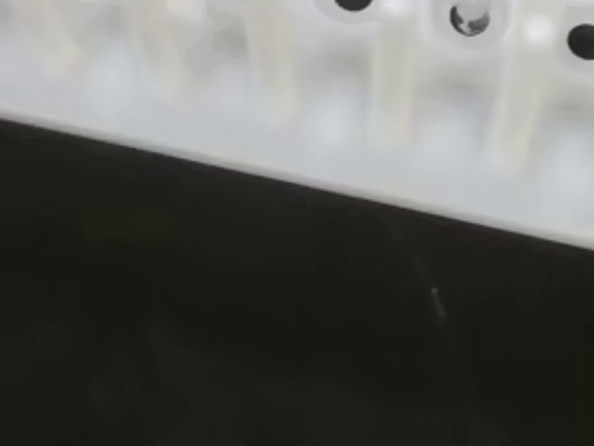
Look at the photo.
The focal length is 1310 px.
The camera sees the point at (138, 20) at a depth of 0.271 m.
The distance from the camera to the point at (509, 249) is 0.295 m.
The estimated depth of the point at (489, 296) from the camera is 0.292 m.
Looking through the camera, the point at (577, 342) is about 0.288 m away.
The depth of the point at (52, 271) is 0.297 m.
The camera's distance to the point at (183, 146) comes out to 0.300 m.
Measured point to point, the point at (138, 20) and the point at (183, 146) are 0.039 m apart.
